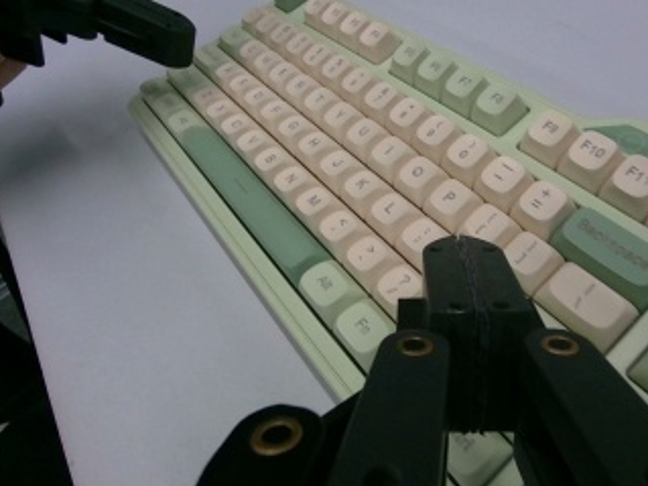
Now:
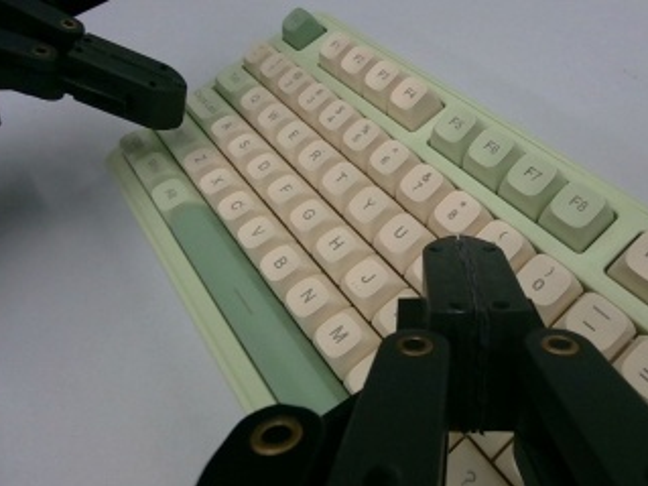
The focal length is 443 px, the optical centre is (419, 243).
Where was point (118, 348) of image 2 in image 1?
[140, 245]
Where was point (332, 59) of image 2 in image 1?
[314, 15]
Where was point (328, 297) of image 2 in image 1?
[305, 178]
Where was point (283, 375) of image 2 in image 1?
[270, 231]
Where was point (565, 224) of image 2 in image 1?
[487, 114]
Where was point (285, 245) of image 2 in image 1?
[274, 147]
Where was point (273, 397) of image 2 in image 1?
[262, 250]
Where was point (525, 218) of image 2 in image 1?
[459, 116]
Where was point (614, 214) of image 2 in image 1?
[526, 107]
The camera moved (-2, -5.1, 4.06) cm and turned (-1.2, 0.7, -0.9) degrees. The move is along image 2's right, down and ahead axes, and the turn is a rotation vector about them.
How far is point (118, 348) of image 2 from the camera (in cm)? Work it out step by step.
In image 1: (140, 245)
Lens distortion: small
With the camera's turn undone = (140, 245) rotated by (1.2, -0.7, 0.9) degrees = (132, 231)
Parallax in y = 231 − 348 = -117 px
Pixels from centre = 231 − 243 = -12 px
Depth = (focal length × move down − pixels from centre × move ahead) ÷ parallax = (443 × (-5.1) − (-12) × 4.06) ÷ (-117) = (-2259.3 − (-48.72)) ÷ (-117) = -2210.58 ÷ (-117) = 18.9 cm
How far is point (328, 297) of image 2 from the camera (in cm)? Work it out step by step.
In image 1: (305, 178)
Lens distortion: small
With the camera's turn undone = (305, 178) rotated by (1.2, -0.7, 0.9) degrees = (300, 166)
Parallax in y = 166 − 297 = -131 px
Pixels from centre = 166 − 243 = -77 px
Depth = (focal length × move down − pixels from centre × move ahead) ÷ parallax = (443 × (-5.1) − (-77) × 4.06) ÷ (-131) = (-2259.3 − (-312.62)) ÷ (-131) = -1946.68 ÷ (-131) = 14.9 cm
